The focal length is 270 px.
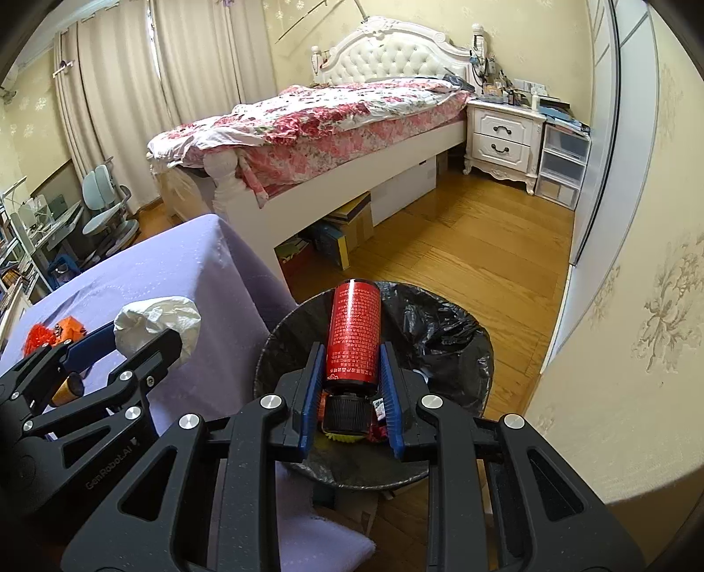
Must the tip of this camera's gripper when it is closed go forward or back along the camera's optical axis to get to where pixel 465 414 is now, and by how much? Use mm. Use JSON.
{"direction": "back", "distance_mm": 59}

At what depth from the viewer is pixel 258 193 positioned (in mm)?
700

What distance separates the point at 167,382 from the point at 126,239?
247.6 cm

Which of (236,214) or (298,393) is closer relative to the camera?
(298,393)

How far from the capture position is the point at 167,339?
117 mm

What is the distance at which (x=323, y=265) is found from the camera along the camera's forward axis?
118.1 cm

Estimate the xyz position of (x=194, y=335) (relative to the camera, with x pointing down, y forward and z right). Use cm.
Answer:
(3.1, 14.1, -9.5)

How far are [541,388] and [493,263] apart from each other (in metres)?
0.670

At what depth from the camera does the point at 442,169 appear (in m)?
1.693

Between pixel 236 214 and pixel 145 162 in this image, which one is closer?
pixel 236 214

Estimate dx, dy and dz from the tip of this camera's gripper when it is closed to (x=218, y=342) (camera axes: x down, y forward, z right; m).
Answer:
(0.022, 0.112, -0.134)

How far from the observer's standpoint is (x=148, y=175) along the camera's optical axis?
6.877 ft

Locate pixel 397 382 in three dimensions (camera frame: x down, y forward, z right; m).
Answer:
(0.034, 0.089, 0.015)

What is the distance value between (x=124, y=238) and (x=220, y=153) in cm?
202.2

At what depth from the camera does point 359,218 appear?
1151 mm

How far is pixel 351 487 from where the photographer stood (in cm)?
19.9

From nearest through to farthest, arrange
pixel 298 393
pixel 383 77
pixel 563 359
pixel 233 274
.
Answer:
1. pixel 298 393
2. pixel 233 274
3. pixel 563 359
4. pixel 383 77

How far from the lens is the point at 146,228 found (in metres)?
1.958

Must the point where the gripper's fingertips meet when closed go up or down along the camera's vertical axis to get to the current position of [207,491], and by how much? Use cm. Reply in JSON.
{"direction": "down", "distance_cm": 2.1}

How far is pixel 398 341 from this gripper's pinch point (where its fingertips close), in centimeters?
24.5

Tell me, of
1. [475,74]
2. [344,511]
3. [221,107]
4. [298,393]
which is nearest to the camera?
[298,393]

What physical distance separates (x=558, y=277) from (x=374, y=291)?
1.230 metres

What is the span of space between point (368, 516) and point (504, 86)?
243.0 cm

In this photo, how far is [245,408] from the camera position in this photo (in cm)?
7.2

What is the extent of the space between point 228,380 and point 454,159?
2116 millimetres

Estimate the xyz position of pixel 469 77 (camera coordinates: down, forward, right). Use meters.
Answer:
(-1.594, 1.498, 0.897)

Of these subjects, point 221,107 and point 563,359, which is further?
point 221,107
